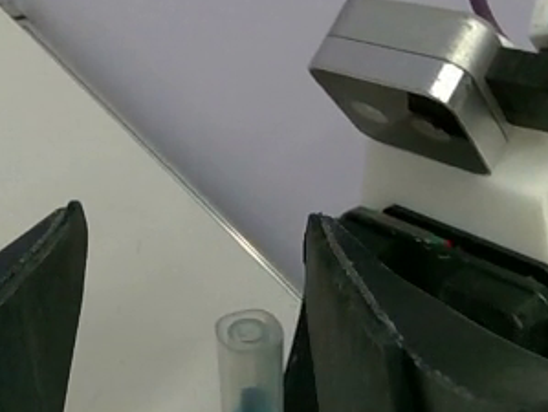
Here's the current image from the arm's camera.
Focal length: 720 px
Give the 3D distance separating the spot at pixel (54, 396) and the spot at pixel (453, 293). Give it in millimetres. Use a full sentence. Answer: A straight line from the spot at pixel (54, 396) to the spot at pixel (453, 293) would be 92 millimeters long.
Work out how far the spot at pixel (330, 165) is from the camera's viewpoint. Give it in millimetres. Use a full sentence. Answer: The spot at pixel (330, 165) sits 808 millimeters from the camera.
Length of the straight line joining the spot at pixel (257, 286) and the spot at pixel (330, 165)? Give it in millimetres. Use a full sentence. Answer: The distance of the spot at pixel (257, 286) from the spot at pixel (330, 165) is about 156 millimeters.
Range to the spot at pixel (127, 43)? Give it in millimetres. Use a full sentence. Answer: The distance from the camera to the spot at pixel (127, 43) comes out to 866 millimeters.
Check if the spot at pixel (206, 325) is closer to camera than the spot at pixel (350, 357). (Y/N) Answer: N
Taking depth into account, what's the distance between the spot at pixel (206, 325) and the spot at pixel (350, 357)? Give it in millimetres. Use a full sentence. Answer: The straight-line distance between the spot at pixel (206, 325) and the spot at pixel (350, 357) is 613 millimeters.
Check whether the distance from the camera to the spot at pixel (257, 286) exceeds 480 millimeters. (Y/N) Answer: Y
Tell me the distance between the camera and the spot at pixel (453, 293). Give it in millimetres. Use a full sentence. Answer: The spot at pixel (453, 293) appears at a camera distance of 170 millimeters.
